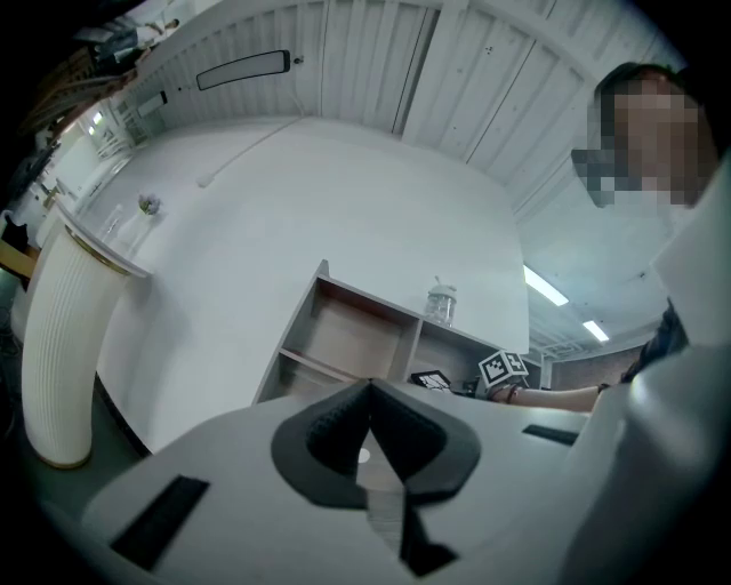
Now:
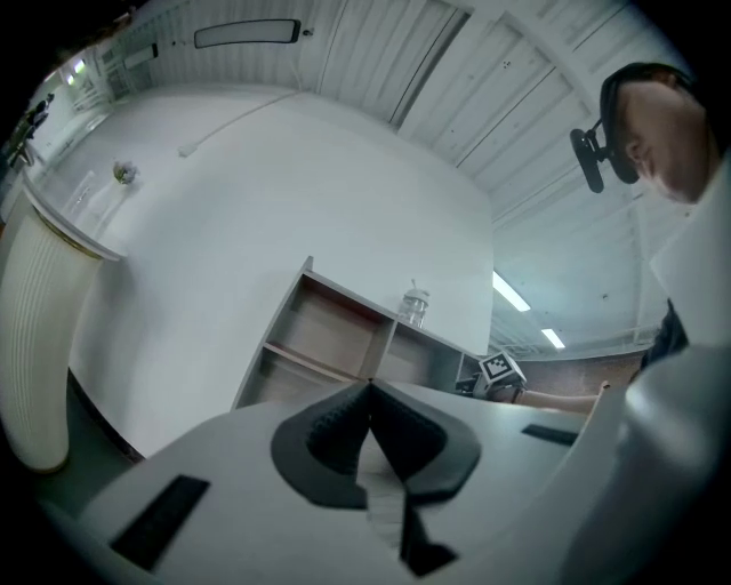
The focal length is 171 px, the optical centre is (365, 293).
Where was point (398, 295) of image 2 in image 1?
[422, 296]
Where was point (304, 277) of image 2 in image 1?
[319, 280]
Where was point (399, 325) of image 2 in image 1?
[425, 324]
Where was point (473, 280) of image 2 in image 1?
[502, 274]
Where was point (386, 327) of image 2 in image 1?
[411, 328]
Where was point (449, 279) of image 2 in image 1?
[476, 274]
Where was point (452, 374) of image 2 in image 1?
hidden
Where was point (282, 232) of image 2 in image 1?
[299, 243]
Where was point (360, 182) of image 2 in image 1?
[370, 189]
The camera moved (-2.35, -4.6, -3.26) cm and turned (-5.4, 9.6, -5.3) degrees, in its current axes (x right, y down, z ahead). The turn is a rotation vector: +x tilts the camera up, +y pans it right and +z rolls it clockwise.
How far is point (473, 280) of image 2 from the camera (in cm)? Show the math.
In image 1: (502, 274)
Lens distortion: too large to triangulate
Depth by eye ~ 87.9 cm
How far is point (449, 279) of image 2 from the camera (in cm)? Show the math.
In image 1: (476, 274)
Lens distortion: too large to triangulate
Depth by eye ~ 80.9 cm
